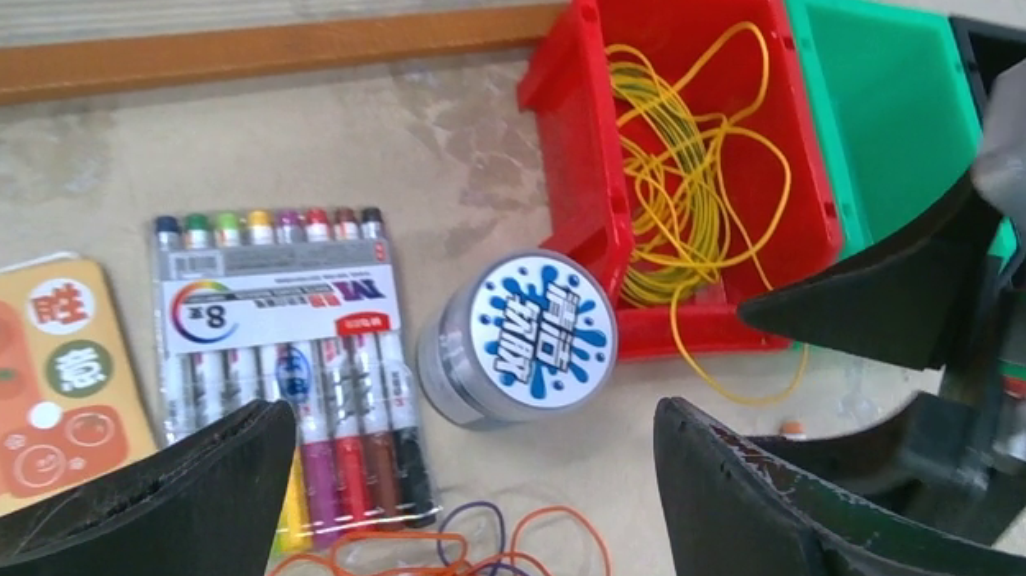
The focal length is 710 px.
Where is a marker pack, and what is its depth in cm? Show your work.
Location: (278, 306)
Edge pixels: (254, 211), (313, 547)
Apparent span = sqrt((313 - 254)**2 + (547 - 211)**2) = 341 px
Physical span ~ 14.0 cm
Distance = focal length * physical span / apparent span = 710 * 14.0 / 341 = 29.1 cm
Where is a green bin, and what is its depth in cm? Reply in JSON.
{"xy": [877, 50], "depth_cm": 39.8}
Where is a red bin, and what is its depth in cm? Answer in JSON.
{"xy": [659, 9], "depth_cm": 34.6}
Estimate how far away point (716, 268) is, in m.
0.369
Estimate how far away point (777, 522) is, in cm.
8.4
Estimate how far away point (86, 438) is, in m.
0.255
